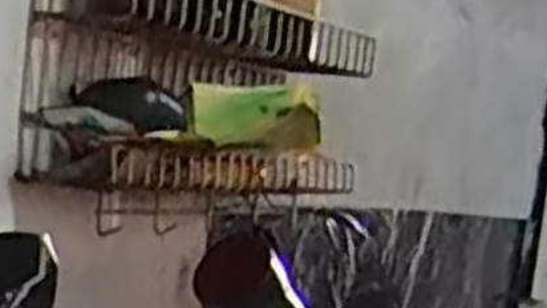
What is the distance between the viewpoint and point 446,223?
4.723ft

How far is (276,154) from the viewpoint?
0.914 meters

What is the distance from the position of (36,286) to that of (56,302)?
0.028m

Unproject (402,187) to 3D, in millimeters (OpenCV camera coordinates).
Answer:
(169, 46, 1446)

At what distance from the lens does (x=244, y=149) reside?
34.80 inches

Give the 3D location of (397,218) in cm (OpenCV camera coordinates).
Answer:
(14.9, 7.9, 132.7)

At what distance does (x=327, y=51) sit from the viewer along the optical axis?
0.985m

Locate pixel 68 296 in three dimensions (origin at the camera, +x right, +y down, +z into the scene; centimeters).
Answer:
(-16.4, 11.5, 84.0)

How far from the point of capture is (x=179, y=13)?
2.592ft

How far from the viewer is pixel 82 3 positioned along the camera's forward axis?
2.669ft

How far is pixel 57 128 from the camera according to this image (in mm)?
778

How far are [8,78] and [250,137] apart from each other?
0.209m

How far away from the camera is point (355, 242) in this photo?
1.275 metres

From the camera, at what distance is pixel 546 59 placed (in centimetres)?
163.3
